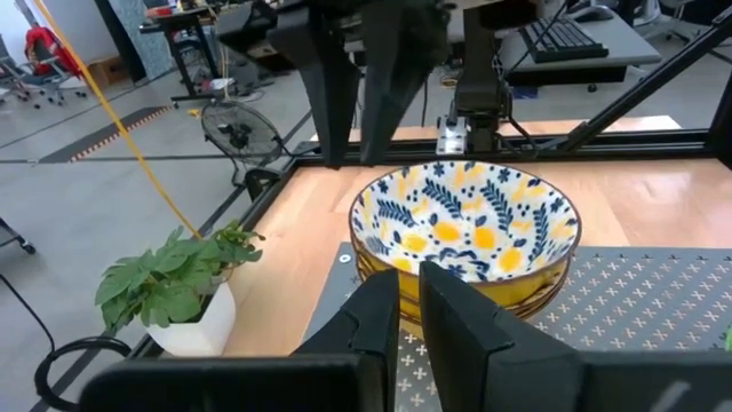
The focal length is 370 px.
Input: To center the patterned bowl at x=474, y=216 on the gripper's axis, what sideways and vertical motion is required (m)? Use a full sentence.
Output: To line the gripper up with the patterned bowl at x=474, y=216 in its own frame, it should move 0.059 meters right and 0.033 meters down.
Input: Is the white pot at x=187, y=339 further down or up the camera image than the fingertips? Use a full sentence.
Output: In the camera image, the white pot at x=187, y=339 appears further down.
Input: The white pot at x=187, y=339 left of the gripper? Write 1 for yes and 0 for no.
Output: 1
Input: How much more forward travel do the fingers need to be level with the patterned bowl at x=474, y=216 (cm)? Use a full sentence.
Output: Projected onto the approach axis, the distance from the fingertips to the patterned bowl at x=474, y=216 comes to 13.3 centimeters.
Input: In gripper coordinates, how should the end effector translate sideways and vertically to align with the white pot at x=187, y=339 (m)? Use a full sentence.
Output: To line the gripper up with the white pot at x=187, y=339 in its own frame, it should move 0.196 meters left and 0.197 meters down.
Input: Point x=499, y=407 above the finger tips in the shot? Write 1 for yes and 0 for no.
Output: 0.
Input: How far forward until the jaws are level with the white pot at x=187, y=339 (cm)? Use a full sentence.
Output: The fingertips would come level with the white pot at x=187, y=339 after a forward move of 21.0 centimeters.
